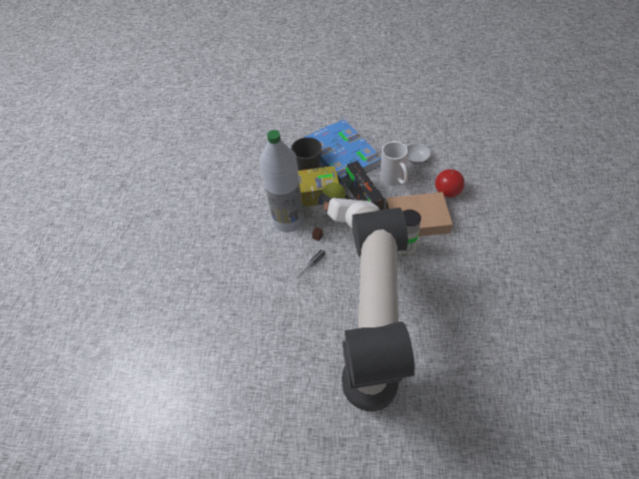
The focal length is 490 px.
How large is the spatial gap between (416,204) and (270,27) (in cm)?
108.4

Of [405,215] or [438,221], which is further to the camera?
[438,221]

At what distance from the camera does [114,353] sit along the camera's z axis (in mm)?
1140

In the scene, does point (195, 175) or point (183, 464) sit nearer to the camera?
point (183, 464)

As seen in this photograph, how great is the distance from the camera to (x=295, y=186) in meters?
1.198

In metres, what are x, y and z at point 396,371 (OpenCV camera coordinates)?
(0.126, 0.215, 0.789)

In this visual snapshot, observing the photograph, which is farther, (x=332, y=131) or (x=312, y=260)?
(x=332, y=131)

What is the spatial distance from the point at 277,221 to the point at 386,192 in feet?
1.085

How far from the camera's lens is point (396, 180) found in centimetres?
137.9

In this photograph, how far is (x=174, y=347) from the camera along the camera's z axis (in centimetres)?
114.0

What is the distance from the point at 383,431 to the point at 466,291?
0.395 meters

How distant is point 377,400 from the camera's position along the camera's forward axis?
1.004m

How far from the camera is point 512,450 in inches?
38.00

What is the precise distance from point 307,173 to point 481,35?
97.6 cm

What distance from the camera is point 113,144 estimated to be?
1578 millimetres

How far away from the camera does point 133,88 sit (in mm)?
1751

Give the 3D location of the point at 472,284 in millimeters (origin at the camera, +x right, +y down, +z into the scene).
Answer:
(376, 112, 1192)
